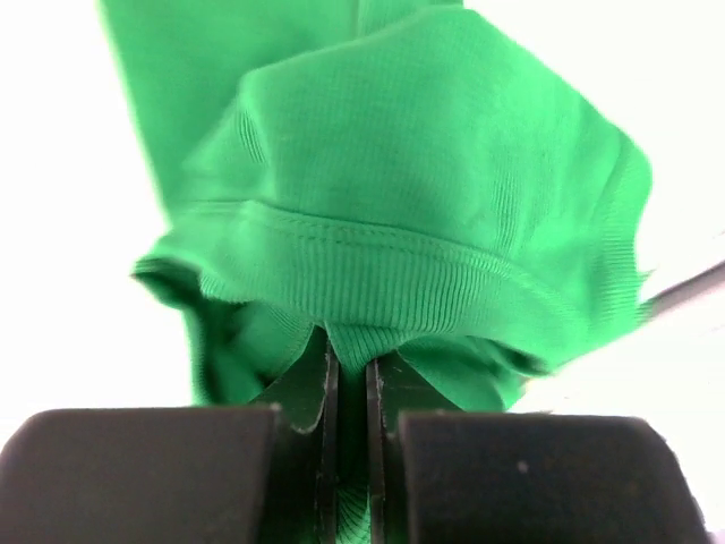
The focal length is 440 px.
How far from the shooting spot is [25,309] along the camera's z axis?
8.89 inches

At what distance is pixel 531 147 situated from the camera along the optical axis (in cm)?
14.9

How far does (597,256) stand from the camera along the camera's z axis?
0.17 meters

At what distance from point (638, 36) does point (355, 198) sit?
0.17 metres

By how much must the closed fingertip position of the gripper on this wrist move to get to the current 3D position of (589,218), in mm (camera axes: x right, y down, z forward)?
(89, -42, 20)

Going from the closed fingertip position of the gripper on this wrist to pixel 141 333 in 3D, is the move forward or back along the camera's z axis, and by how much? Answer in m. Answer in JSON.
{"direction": "forward", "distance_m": 0.078}

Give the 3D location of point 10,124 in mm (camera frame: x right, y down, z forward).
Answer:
(-166, -72, 206)

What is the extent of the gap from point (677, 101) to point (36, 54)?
0.955ft

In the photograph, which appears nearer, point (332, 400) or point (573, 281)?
point (332, 400)

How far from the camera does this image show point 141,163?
0.680 ft

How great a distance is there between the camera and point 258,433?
41mm

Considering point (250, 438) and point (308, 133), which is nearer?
point (250, 438)

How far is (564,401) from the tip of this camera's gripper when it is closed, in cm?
14.3

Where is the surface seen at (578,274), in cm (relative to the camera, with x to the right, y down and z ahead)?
(8.1, -0.1, 16.6)

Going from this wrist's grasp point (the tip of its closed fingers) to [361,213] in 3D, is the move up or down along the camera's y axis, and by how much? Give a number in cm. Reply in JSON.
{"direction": "up", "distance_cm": 3.5}

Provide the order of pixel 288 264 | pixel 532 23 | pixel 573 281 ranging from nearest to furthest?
pixel 288 264 < pixel 573 281 < pixel 532 23

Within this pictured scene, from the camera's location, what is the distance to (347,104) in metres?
0.11

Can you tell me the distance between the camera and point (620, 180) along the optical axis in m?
0.17

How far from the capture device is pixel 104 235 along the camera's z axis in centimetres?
21.6

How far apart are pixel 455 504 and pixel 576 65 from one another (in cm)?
21.4

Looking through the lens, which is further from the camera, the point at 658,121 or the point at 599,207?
the point at 658,121

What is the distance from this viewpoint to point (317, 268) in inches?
4.20

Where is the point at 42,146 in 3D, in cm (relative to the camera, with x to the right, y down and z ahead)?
(-15.3, -6.1, 20.7)

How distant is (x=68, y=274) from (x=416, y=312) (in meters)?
0.20

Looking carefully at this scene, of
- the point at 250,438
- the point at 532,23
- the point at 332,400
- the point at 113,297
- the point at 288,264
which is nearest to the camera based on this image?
the point at 250,438

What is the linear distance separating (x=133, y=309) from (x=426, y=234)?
6.96 inches

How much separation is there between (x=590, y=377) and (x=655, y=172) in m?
0.11
